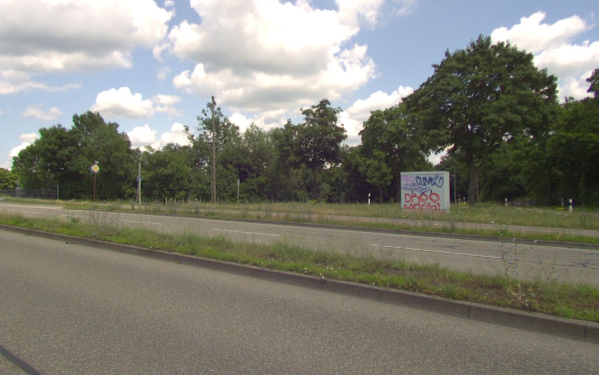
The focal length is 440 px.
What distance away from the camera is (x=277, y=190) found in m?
48.7

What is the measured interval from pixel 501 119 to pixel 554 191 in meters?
34.6

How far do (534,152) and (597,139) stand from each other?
43.1 ft

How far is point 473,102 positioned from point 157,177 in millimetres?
29563

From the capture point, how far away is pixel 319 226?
1710cm

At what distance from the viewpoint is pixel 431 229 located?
14.8m

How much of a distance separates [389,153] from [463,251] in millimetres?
50635

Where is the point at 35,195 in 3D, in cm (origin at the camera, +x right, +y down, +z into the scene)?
(-3242, 103, 5232)

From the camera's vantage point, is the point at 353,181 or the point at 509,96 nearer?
the point at 509,96

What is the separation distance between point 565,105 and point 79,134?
5114 cm

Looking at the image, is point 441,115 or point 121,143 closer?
point 441,115

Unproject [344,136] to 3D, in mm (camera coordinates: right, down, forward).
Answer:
(4130, -4621, 41405)

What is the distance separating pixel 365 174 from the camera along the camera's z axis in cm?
6163

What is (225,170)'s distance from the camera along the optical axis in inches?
1785

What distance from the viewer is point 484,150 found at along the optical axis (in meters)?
37.3

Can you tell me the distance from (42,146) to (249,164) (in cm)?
2343

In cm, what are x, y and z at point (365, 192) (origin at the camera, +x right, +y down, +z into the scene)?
(1048, 65, 7317)

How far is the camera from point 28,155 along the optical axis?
164ft

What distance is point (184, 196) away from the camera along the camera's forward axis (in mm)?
45958

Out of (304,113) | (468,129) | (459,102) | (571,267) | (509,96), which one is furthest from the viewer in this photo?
(304,113)

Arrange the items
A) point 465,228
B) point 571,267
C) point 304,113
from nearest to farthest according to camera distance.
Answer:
point 571,267, point 465,228, point 304,113

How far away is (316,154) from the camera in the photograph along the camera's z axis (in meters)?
43.4

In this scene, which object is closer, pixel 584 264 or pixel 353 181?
pixel 584 264
